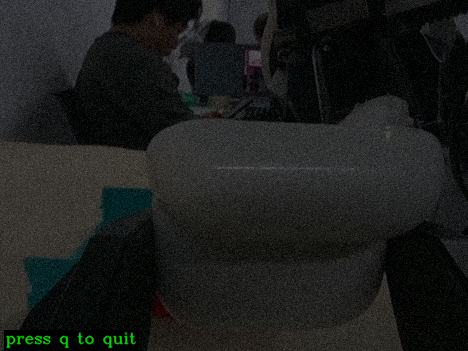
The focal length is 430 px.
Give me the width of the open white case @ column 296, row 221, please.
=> about 0.051 m
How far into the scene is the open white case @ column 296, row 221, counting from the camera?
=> about 0.077 m
